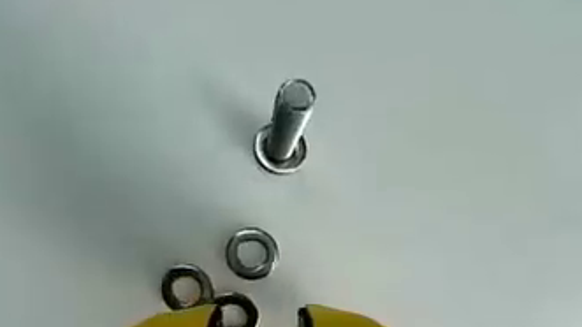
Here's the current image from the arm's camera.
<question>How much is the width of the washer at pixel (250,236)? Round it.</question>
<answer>2 centimeters</answer>
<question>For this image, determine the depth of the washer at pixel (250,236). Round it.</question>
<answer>14 centimeters</answer>
